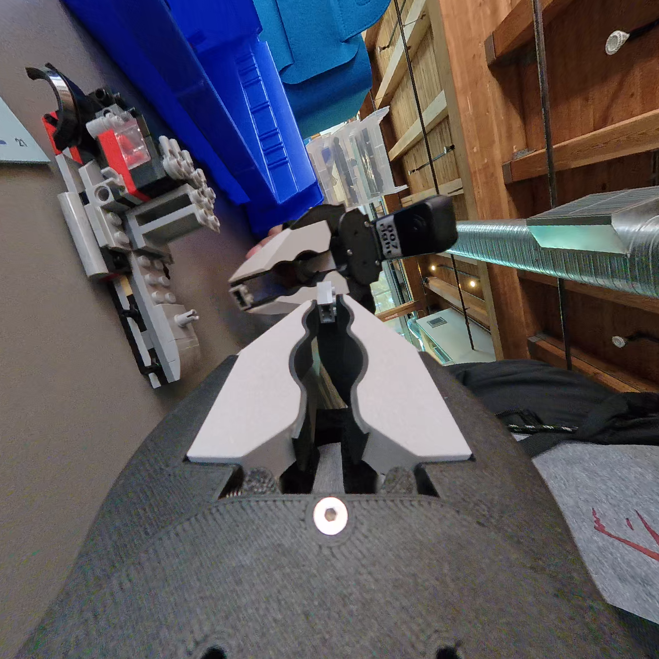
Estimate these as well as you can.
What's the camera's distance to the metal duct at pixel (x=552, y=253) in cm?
218 cm
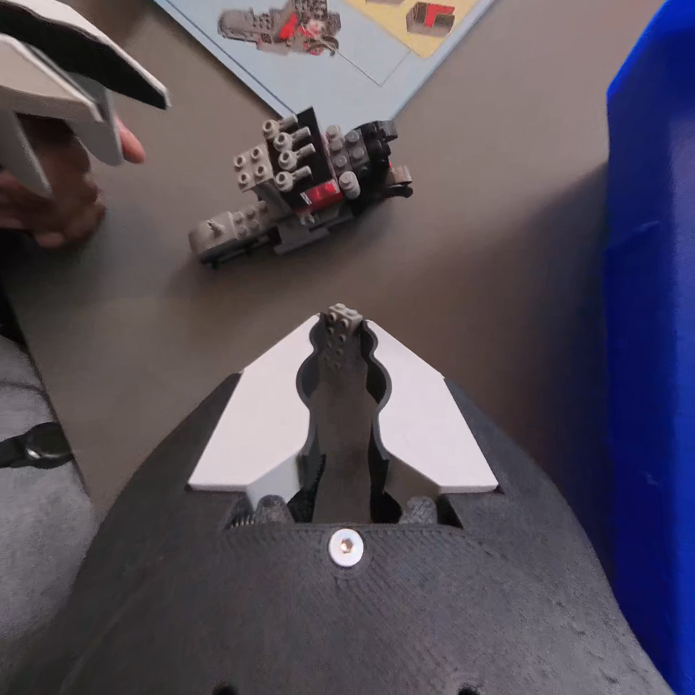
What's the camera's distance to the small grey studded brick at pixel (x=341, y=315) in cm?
14 cm
